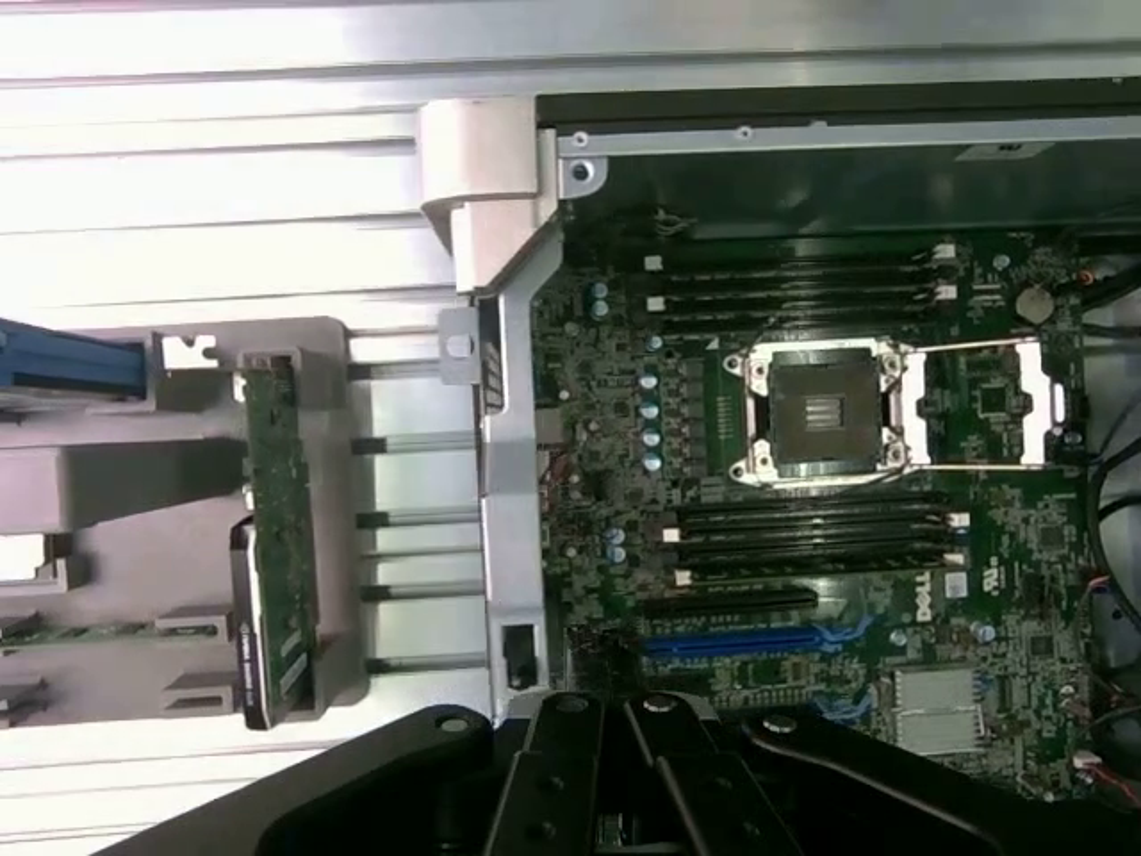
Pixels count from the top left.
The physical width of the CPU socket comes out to 8.7 cm.
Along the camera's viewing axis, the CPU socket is 36.2 cm out.
